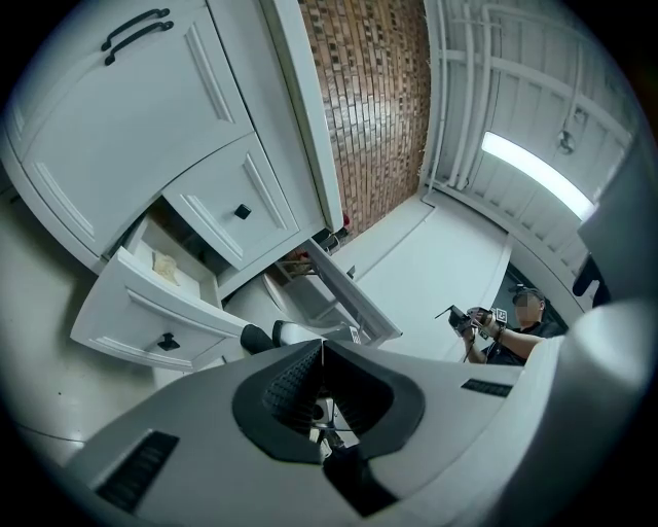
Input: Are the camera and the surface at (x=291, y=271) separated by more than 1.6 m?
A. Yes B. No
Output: B
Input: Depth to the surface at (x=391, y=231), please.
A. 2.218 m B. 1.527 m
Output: B
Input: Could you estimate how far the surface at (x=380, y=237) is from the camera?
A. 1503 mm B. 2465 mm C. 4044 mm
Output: A
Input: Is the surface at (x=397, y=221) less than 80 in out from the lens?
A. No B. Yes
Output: B
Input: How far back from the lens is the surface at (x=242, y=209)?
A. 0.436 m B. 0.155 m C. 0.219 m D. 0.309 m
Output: D
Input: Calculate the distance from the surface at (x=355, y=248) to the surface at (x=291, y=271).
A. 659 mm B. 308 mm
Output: A
